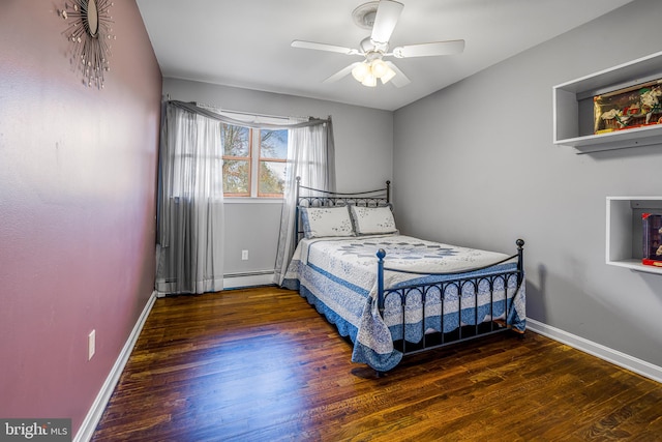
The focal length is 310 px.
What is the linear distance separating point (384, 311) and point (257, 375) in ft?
3.02

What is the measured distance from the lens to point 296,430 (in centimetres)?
151

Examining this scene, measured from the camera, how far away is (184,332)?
102 inches

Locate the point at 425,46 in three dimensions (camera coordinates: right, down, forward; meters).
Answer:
(0.66, -1.22, 2.15)

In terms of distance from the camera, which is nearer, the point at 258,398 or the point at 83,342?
the point at 83,342

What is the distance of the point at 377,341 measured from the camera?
6.48 ft

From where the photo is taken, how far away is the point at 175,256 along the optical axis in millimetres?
3549

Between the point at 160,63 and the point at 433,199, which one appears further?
the point at 433,199

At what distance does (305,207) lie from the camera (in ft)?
13.0

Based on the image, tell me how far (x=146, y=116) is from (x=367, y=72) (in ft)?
6.42

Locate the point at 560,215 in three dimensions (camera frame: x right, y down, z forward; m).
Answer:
(1.88, -0.04, 2.52)

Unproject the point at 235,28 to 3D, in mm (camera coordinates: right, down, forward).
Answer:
(-796, -1601, 2562)

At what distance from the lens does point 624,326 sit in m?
2.14

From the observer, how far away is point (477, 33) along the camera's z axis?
257 centimetres

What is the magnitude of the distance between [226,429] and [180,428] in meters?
0.22

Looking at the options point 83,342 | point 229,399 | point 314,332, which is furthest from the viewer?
point 314,332

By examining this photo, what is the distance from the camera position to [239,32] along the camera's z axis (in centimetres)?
262

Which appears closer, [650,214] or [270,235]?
[650,214]

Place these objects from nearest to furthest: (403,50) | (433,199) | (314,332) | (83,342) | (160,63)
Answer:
(83,342) < (403,50) < (314,332) < (160,63) < (433,199)

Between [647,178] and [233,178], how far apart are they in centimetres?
387

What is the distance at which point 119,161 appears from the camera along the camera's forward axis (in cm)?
189

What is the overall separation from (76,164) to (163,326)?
1905mm

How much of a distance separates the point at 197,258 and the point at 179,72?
2114mm
